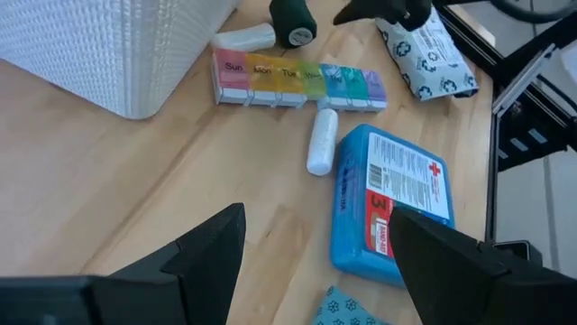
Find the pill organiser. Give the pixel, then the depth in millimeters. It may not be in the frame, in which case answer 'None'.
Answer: (297, 78), 327 millimetres
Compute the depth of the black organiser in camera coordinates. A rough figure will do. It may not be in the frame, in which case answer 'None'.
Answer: None
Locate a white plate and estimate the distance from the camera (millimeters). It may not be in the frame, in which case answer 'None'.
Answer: None
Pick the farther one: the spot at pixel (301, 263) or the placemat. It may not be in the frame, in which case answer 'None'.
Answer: None
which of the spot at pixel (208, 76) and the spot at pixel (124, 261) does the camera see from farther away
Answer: The spot at pixel (208, 76) is more distant.
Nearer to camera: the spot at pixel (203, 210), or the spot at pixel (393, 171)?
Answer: The spot at pixel (203, 210) is the nearer one.
